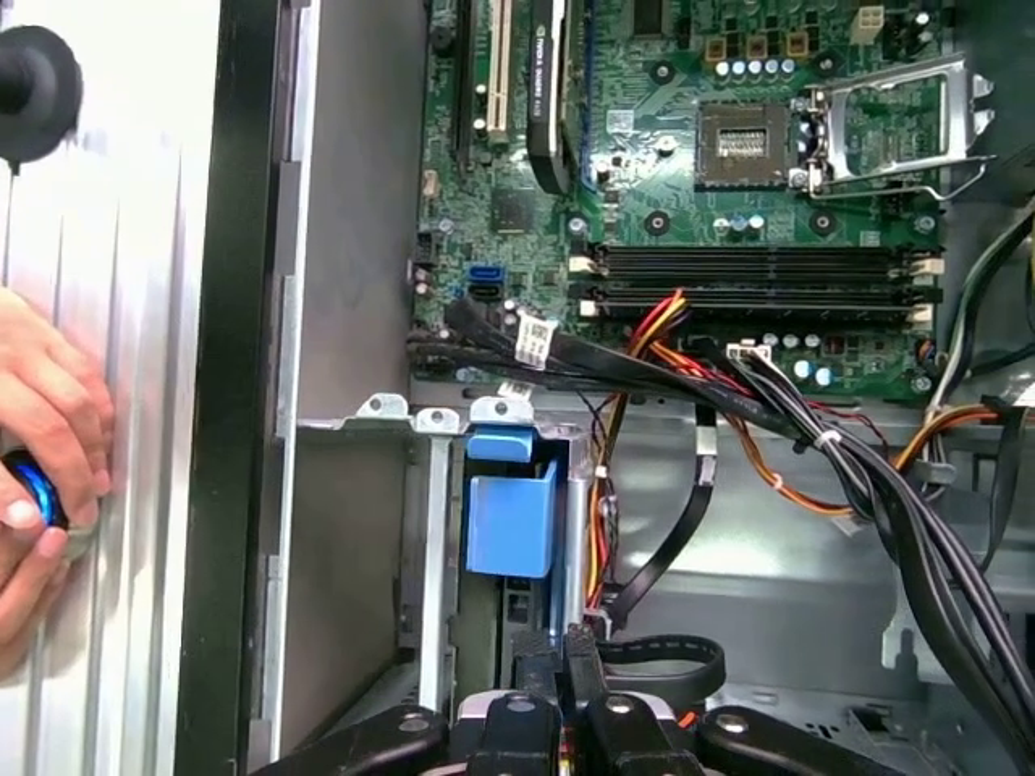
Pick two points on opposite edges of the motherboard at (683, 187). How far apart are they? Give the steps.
Real span ~ 24.0 cm
Opposite edges: (422, 173), (938, 202)
Span in pixels = sqrt((938 - 422)**2 + (202 - 173)**2) = 517 px
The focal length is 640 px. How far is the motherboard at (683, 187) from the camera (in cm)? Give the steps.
Depth = focal length * real span / span in pixels = 640 * 24.0 / 517 = 29.7 cm
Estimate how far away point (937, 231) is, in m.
0.284
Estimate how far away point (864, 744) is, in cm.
26.7
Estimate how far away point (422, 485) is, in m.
0.336
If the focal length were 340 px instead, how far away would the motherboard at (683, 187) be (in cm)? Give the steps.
Depth = focal length * real span / span in pixels = 340 * 24.0 / 517 = 15.8 cm
